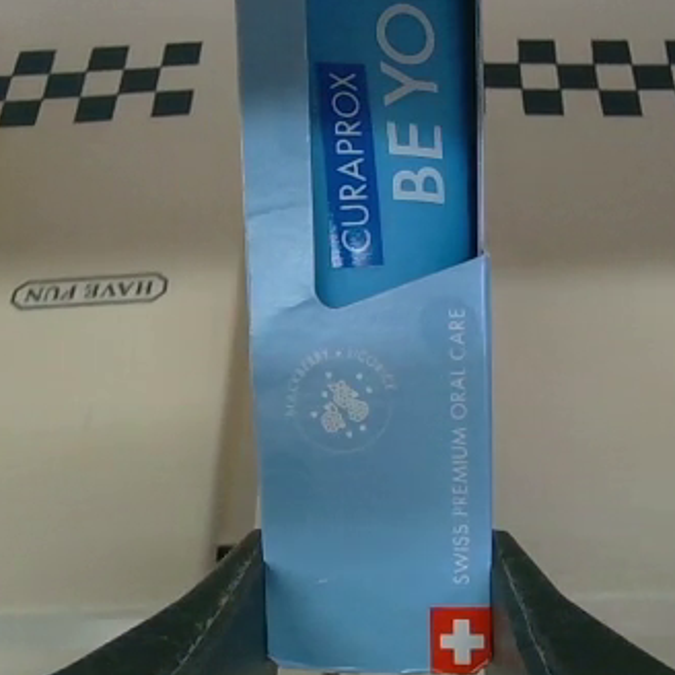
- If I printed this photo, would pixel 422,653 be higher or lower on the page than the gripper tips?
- Lower.
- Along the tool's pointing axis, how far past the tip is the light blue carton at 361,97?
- 35 mm.
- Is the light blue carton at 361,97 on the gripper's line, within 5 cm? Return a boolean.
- False
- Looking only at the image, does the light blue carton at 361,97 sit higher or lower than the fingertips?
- Higher.
